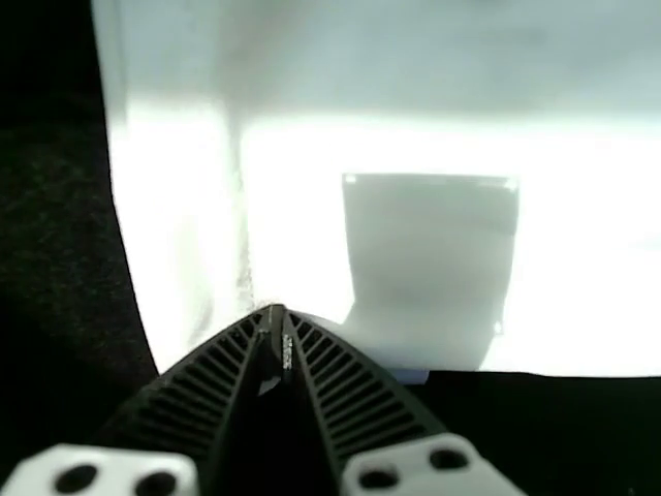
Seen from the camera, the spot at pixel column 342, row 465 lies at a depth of 9.4cm.
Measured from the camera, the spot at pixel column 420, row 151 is 14.2cm away.
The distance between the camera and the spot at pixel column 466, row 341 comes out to 16.4cm.
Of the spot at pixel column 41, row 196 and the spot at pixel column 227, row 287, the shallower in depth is the spot at pixel column 41, row 196.
